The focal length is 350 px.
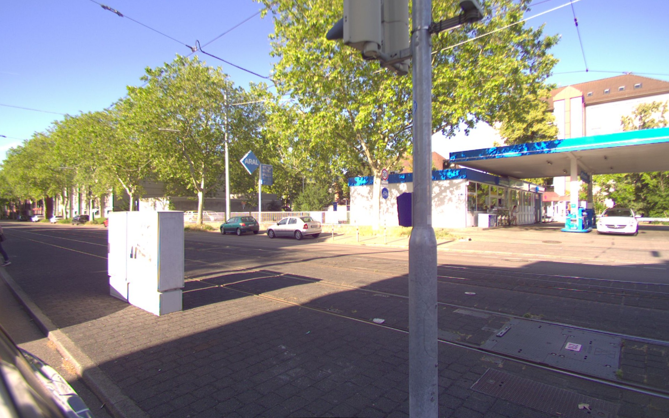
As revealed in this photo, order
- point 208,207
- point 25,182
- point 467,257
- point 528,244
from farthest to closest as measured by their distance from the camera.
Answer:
point 25,182, point 208,207, point 528,244, point 467,257

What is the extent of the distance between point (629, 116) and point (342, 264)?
2080 inches

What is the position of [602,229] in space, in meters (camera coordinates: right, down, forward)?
(14.92, 1.13, 19.00)

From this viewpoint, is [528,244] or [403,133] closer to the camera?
[528,244]

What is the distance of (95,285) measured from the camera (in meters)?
6.79

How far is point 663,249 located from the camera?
12.5 metres

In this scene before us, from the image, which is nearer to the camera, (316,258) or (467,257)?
(316,258)

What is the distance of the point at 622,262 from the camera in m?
10.7

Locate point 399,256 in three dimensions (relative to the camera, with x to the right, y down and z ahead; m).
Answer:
(2.31, 1.56, 11.44)

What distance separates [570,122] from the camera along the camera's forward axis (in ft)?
162

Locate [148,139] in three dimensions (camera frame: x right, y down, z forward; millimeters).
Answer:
(-14532, -5349, 27893)

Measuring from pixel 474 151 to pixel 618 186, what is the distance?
116 feet

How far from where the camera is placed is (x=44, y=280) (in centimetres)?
759

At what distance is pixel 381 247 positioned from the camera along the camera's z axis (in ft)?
53.6

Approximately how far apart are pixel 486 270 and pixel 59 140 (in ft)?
214

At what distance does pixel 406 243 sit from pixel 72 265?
13544mm

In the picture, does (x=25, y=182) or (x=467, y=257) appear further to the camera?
(x=25, y=182)

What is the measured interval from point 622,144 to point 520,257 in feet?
34.9

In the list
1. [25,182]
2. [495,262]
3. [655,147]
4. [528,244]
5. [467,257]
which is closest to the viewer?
[495,262]

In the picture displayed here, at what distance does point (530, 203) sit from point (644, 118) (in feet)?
71.1

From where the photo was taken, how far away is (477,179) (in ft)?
79.2

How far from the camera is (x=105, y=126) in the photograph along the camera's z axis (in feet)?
139

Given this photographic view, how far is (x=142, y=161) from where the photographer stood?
37952mm
